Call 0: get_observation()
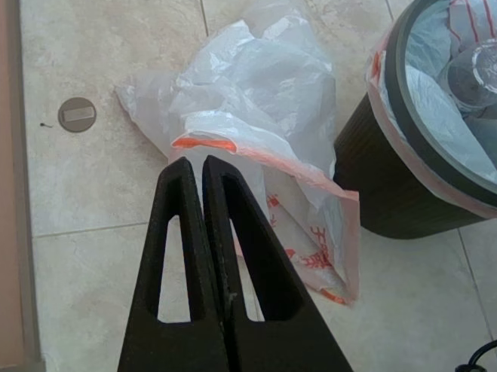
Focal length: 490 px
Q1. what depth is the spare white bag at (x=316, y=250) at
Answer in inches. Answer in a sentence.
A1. Looking through the camera, the spare white bag at (x=316, y=250) is about 26.2 inches away.

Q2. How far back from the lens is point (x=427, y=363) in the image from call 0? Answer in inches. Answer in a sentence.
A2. The distance from the camera to point (x=427, y=363) in the image from call 0 is 27.3 inches.

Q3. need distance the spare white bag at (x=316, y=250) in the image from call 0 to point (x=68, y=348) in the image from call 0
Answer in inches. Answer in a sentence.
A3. The estimated distance from point (x=68, y=348) in the image from call 0 to the spare white bag at (x=316, y=250) in the image from call 0 is 13.8 inches.

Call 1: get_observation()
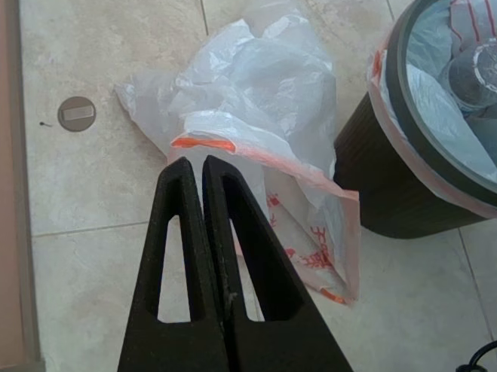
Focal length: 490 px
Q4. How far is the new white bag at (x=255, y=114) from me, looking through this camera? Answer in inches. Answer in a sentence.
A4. The camera sees the new white bag at (x=255, y=114) at a depth of 19.1 inches.

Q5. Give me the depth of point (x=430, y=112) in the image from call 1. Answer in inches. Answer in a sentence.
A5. The distance between the lens and point (x=430, y=112) in the image from call 1 is 19.2 inches.

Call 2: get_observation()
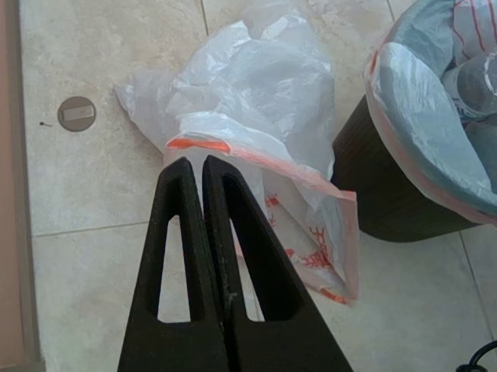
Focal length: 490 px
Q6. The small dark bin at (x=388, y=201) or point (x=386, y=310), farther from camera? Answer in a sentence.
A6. As for the small dark bin at (x=388, y=201) and point (x=386, y=310), the farther away is point (x=386, y=310).

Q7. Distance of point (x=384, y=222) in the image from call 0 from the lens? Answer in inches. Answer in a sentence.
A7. Point (x=384, y=222) in the image from call 0 sits 26.4 inches from the camera.

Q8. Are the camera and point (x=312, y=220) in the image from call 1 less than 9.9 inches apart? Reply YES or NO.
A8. NO

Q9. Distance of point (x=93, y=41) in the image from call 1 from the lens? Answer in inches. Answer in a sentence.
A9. By my estimate, point (x=93, y=41) in the image from call 1 is 29.4 inches from the camera.

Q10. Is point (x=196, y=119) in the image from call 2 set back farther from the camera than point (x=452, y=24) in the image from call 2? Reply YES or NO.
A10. NO

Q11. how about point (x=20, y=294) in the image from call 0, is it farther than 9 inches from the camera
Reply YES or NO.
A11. YES

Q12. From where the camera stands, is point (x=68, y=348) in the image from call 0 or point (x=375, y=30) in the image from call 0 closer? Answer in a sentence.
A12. Of point (x=375, y=30) in the image from call 0 and point (x=68, y=348) in the image from call 0, the one nearer the lens is point (x=68, y=348) in the image from call 0.

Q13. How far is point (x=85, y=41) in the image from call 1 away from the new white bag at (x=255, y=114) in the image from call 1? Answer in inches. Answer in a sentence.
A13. As the crow flies, point (x=85, y=41) in the image from call 1 to the new white bag at (x=255, y=114) in the image from call 1 is 15.8 inches.

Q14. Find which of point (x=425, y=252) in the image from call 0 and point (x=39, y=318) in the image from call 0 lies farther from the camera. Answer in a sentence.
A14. Of point (x=425, y=252) in the image from call 0 and point (x=39, y=318) in the image from call 0, the more distant from the viewpoint is point (x=425, y=252) in the image from call 0.

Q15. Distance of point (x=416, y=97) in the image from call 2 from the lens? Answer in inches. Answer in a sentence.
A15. From where the picture was taken, point (x=416, y=97) in the image from call 2 is about 19.2 inches away.

